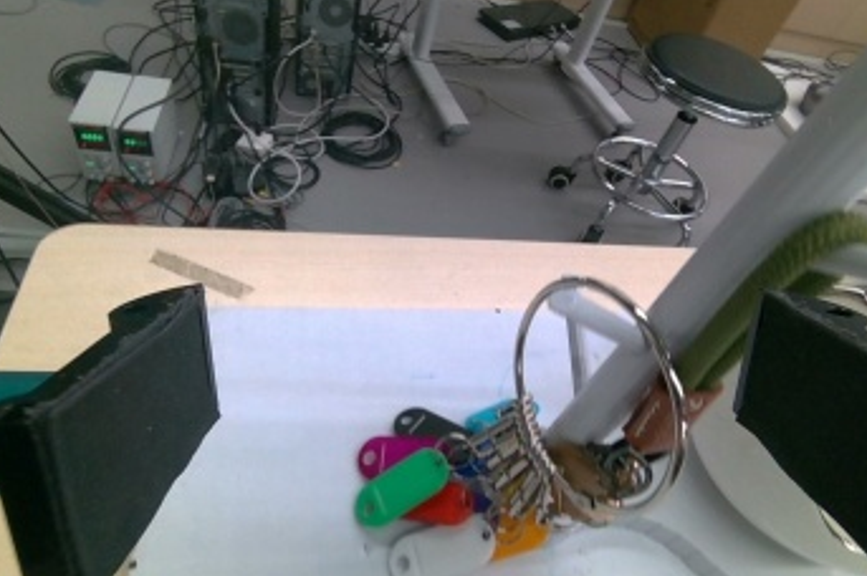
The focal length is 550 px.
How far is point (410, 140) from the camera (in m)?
1.555
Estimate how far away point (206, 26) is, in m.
1.242
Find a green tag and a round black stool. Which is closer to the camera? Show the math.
Green tag: pixel (410, 483), depth ≈ 25.3 cm
Round black stool: pixel (711, 79), depth ≈ 112.8 cm
Comparison: 25.3 < 112.8
Closer: green tag
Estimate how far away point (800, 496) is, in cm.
22.3
